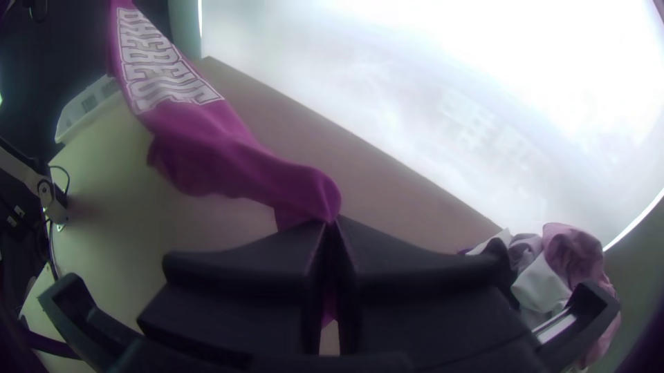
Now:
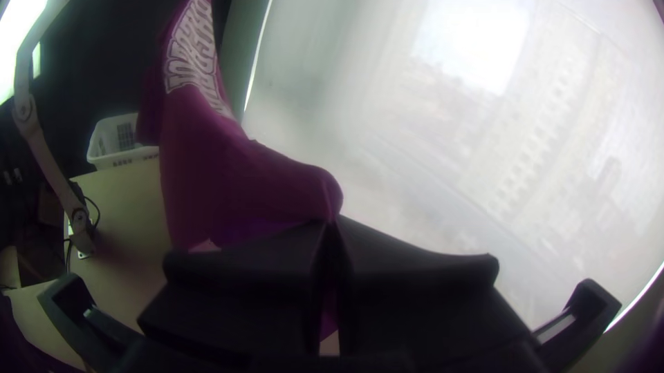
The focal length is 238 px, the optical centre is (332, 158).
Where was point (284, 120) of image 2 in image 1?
[236, 28]
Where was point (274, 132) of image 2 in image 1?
[231, 44]
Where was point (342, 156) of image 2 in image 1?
[298, 39]
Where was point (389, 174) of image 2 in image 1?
[350, 40]
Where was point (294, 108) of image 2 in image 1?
[243, 11]
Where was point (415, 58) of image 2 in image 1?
out of view
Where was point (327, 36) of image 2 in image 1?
out of view
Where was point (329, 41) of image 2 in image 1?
out of view
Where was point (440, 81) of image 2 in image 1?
out of view
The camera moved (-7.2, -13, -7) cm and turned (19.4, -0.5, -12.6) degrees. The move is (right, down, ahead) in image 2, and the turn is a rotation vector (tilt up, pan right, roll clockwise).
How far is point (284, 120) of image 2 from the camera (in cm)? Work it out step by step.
Same point in image 1: (236, 28)
Lens distortion: too large to triangulate
Depth: about 96.7 cm
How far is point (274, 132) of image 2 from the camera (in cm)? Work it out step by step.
Same point in image 1: (231, 44)
Lens distortion: too large to triangulate
Depth: about 103.3 cm
